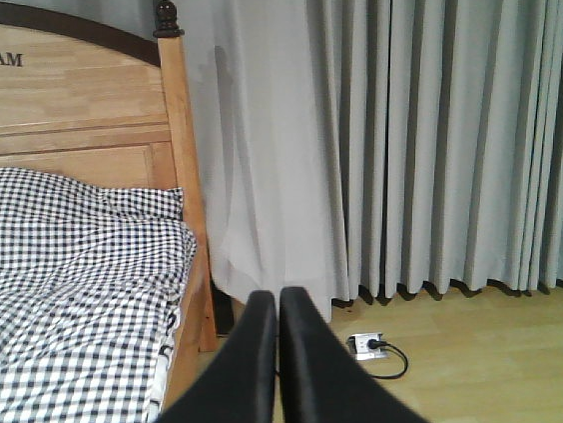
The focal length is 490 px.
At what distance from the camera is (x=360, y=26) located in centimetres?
158.5

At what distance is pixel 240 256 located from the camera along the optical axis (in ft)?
5.008

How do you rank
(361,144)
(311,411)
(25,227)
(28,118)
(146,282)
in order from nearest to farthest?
(311,411)
(146,282)
(25,227)
(28,118)
(361,144)

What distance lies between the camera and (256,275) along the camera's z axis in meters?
1.530

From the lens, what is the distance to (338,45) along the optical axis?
5.291 ft

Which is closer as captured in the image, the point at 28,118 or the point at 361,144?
the point at 28,118

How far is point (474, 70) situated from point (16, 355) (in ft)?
5.146

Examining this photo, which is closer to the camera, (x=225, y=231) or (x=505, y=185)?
(x=225, y=231)

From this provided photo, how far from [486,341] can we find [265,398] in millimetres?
1818

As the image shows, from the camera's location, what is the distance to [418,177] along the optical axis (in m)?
1.782

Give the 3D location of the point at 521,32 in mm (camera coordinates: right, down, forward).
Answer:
(801, -598, 1668)

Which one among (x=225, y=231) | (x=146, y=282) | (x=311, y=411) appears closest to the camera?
(x=311, y=411)

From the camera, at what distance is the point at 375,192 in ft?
5.842

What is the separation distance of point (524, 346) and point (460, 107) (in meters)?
0.822

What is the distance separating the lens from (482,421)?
1382 mm

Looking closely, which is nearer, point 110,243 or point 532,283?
point 110,243

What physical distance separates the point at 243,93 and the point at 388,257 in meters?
0.858

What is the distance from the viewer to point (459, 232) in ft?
6.216

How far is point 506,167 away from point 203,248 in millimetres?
1139

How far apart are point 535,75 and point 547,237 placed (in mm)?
603

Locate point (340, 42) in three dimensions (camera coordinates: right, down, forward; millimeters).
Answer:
(195, -552, 1617)

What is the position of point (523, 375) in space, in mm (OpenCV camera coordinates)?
(735, 497, 1545)

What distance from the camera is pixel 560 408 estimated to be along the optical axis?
1412 mm
